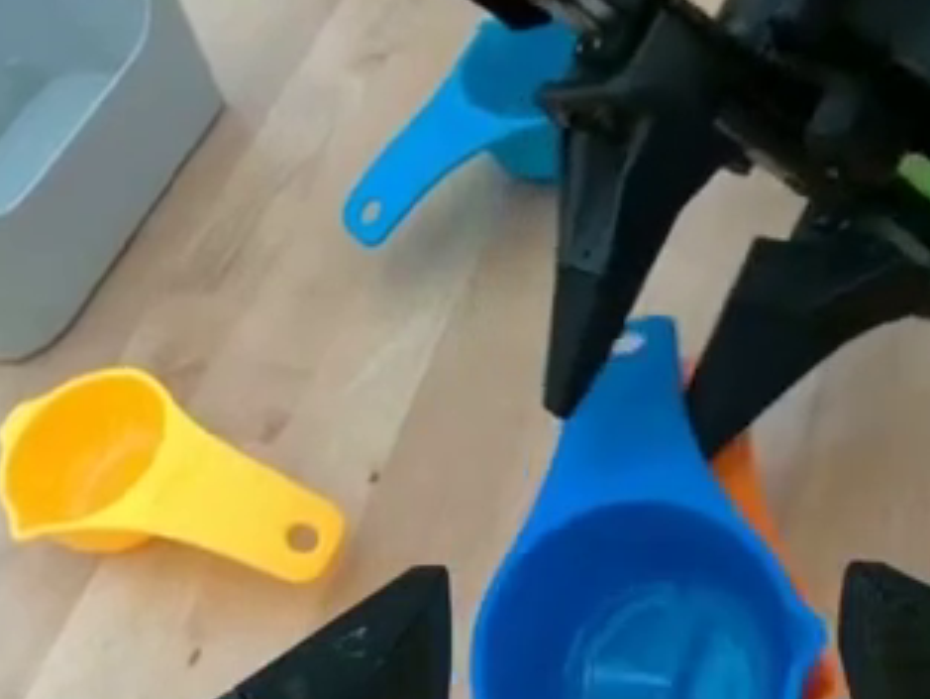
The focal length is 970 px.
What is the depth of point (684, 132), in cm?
20.9
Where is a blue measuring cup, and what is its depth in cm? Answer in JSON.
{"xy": [649, 635], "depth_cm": 25.6}
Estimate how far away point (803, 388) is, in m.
0.321
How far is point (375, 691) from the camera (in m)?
0.077
